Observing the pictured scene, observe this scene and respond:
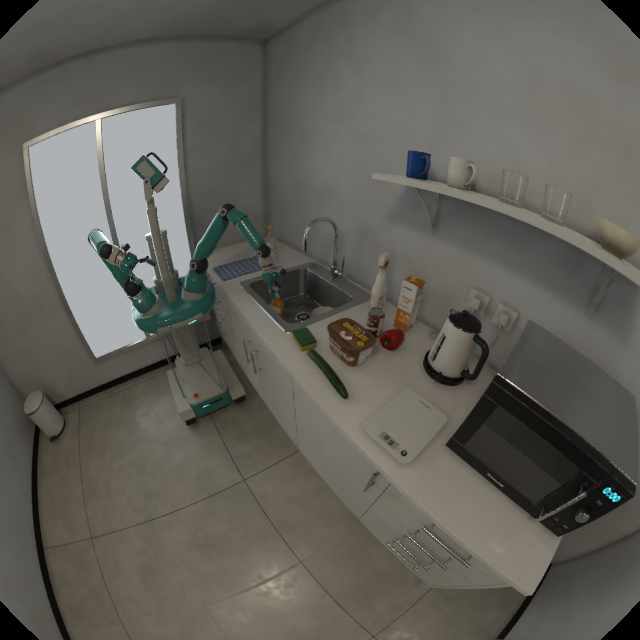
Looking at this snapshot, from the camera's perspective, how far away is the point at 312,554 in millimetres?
941

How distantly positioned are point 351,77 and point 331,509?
7.339 feet

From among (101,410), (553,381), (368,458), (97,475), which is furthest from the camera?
(101,410)

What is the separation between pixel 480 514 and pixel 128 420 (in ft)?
7.191

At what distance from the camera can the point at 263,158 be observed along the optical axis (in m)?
1.674

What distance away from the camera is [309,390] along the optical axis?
0.778m

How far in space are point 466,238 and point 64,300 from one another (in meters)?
2.382

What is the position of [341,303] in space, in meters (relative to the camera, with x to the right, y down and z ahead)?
(0.112, -0.086, 1.330)

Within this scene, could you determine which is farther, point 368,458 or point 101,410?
point 101,410

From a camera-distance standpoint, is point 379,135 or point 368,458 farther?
point 379,135

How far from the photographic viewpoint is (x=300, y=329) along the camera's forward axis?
0.976 metres

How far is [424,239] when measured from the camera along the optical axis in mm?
933

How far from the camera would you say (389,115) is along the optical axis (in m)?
0.795

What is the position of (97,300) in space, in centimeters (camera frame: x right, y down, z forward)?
(-163.3, -14.3, 138.0)

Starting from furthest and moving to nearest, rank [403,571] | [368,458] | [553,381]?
1. [403,571]
2. [368,458]
3. [553,381]

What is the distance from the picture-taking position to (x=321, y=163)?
1.234 meters

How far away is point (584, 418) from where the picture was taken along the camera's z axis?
313mm

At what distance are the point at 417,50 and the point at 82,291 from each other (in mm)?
2351

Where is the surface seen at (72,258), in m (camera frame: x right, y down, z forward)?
(-1.684, -0.418, 1.128)

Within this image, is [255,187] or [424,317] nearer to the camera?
[424,317]

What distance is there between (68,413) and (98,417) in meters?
0.424

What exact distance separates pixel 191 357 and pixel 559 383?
2018 millimetres

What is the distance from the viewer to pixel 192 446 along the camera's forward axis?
1428mm
